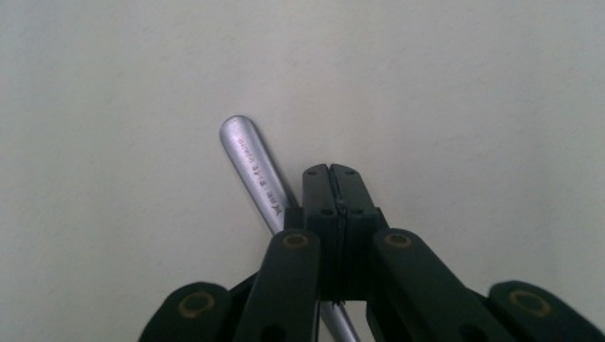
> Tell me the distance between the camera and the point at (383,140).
0.114 m
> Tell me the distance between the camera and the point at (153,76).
0.118 m
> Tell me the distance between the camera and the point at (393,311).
0.062 m
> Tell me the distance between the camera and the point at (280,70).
0.116 m
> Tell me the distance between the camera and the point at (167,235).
0.116 m
